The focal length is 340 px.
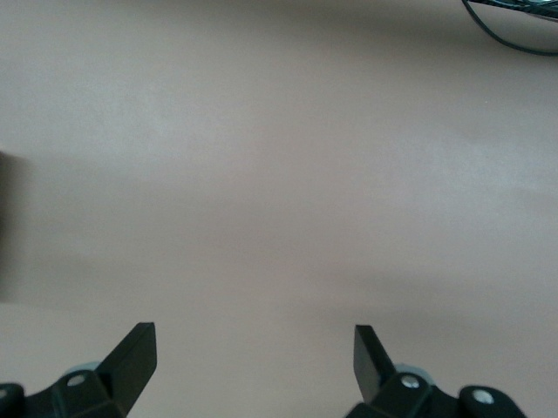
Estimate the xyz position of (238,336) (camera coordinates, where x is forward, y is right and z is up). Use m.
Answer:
(0.588, -0.075, -0.221)

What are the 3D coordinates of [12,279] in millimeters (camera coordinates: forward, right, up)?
(570, -459, -119)

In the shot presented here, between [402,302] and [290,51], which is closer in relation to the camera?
[290,51]

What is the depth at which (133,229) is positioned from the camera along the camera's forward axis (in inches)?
22.37

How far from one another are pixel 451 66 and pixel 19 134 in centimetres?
72.4

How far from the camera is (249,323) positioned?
58.6 centimetres

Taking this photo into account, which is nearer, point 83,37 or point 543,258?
point 83,37

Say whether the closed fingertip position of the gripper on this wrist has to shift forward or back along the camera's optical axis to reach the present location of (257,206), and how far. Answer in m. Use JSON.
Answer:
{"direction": "forward", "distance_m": 0.406}

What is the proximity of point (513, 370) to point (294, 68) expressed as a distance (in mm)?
660

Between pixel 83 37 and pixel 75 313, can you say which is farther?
pixel 75 313

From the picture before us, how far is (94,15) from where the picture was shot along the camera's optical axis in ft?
1.77

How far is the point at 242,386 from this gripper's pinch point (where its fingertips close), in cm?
50.3

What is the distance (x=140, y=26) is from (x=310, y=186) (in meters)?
0.38

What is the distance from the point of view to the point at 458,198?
0.58m

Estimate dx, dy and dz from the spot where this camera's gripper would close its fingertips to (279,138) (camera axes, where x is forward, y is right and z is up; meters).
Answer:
(0.398, 0.008, 0.179)

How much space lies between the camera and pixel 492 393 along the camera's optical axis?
95 mm

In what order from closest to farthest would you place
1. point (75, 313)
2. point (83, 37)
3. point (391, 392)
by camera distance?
point (391, 392), point (83, 37), point (75, 313)

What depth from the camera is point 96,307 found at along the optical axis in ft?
1.90

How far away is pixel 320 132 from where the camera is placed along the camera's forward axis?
562mm

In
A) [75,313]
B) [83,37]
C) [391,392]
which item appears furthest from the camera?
[75,313]

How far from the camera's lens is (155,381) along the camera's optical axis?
59.1 cm

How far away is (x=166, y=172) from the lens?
1.843 ft

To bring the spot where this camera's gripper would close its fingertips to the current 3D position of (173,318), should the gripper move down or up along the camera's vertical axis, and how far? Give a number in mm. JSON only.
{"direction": "down", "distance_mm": 127}

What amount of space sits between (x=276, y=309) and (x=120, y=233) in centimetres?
29.6

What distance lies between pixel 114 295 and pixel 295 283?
311 millimetres

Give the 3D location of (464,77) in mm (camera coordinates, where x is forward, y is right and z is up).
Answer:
(559, 306, 222)

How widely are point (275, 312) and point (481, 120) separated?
0.48m
